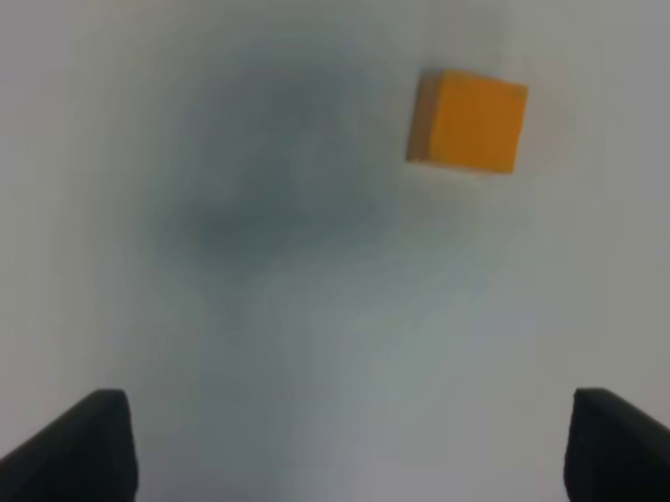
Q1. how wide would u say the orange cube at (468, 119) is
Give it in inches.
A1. about 2.1 inches

